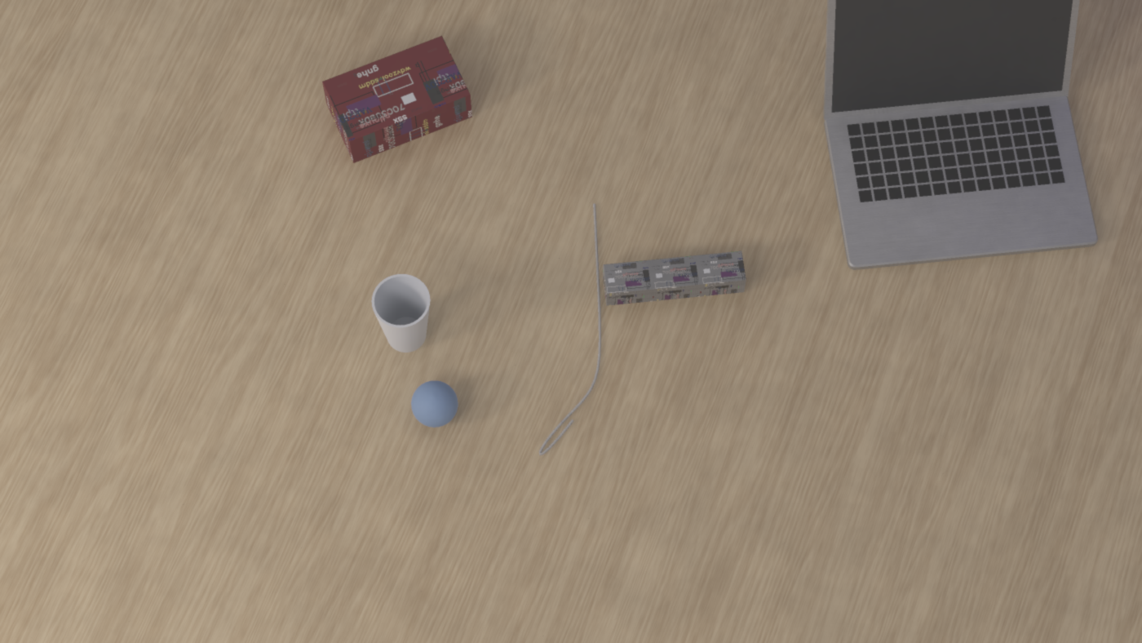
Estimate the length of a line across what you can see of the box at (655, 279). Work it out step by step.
Physical span ≈ 17.5 cm
Edge pixels: (603, 285), (744, 271)
Span in pixels = √((744 − 603)² + (285 − 271)²) = 142 px
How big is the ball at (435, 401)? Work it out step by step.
Physical span ≈ 5.5 cm
Edge pixels: (418, 420), (450, 387)
Span in pixels = √((450 − 418)² + (420 − 387)²) = 46 px
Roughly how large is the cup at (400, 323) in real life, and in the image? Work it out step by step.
Physical span ≈ 9.7 cm
Edge pixels: (400, 274), (400, 351)
Span in pixels = 351 − 274 = 77 px
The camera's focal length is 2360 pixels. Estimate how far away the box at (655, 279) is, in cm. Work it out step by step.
Depth = focal length × physical span / span in pixels = 2360 × 17.5 / 142 = 290.8 cm
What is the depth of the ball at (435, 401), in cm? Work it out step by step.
Depth = focal length × physical span / span in pixels = 2360 × 5.5 / 46 = 282.2 cm
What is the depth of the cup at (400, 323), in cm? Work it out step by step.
Depth = focal length × physical span / span in pixels = 2360 × 9.7 / 77 = 297.3 cm
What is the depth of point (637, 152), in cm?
303.0
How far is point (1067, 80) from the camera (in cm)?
303.2
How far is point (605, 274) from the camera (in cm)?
292.0
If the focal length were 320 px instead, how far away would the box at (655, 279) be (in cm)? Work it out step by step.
Depth = focal length × physical span / span in pixels = 320 × 17.5 / 142 = 39.4 cm
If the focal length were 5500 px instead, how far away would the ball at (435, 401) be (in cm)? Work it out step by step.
Depth = focal length × physical span / span in pixels = 5500 × 5.5 / 46 = 657.6 cm
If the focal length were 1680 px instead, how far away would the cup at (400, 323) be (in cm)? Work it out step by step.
Depth = focal length × physical span / span in pixels = 1680 × 9.7 / 77 = 211.6 cm
